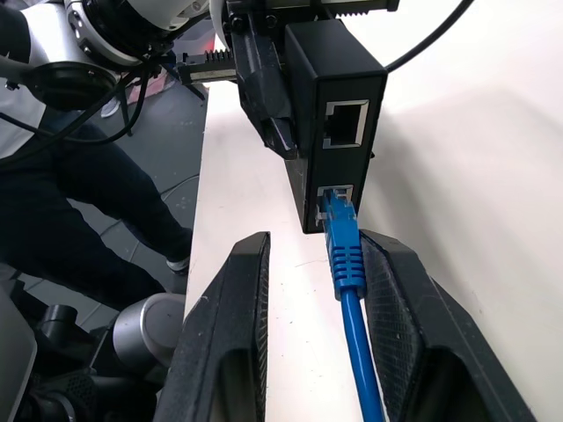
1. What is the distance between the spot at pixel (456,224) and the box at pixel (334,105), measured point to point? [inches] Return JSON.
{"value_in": 5.3}
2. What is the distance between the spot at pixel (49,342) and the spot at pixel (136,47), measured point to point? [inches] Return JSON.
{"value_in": 14.9}
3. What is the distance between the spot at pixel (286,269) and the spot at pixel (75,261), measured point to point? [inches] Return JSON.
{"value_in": 28.4}
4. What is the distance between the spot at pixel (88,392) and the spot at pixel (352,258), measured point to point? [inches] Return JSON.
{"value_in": 11.9}
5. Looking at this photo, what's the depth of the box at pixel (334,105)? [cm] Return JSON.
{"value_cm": 9.7}
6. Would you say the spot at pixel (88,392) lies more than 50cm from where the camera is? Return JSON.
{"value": false}
